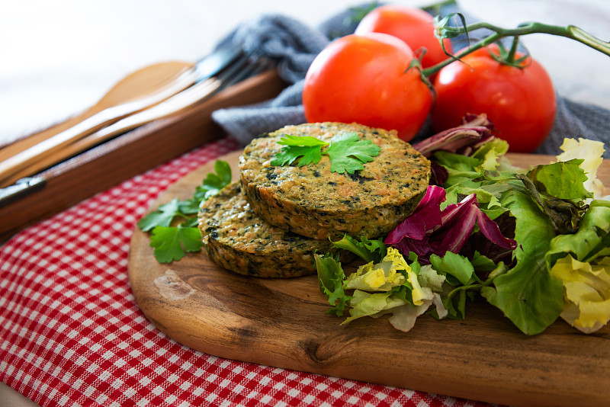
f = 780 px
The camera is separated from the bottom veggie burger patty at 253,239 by 14.3 inches.
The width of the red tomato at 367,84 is 2.7 inches.
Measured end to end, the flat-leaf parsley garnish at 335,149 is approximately 1.9 inches.
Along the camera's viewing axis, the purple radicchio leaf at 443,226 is 14.0 inches out.
